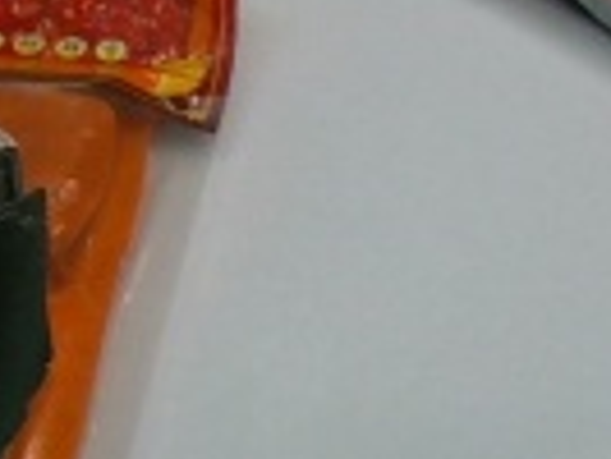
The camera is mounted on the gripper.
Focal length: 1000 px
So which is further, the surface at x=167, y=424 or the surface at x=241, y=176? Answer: The surface at x=241, y=176.
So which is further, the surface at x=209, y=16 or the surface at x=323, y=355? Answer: The surface at x=209, y=16.
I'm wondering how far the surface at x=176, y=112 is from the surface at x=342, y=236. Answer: 5.7 cm.
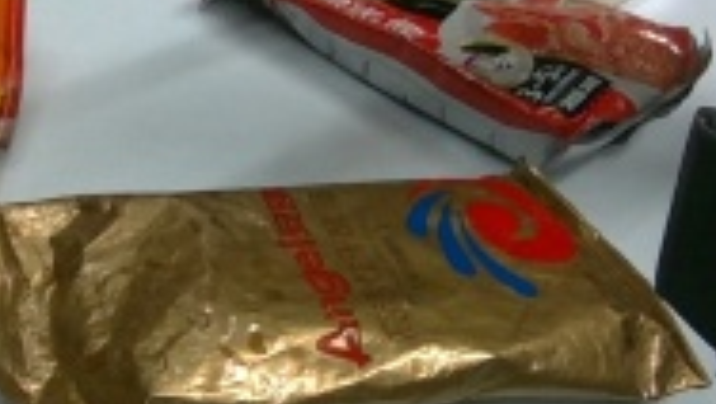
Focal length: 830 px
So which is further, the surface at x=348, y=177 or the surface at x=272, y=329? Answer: The surface at x=348, y=177.
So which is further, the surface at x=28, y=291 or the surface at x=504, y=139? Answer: The surface at x=504, y=139.
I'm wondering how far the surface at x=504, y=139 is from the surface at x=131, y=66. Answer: 15.1 cm.
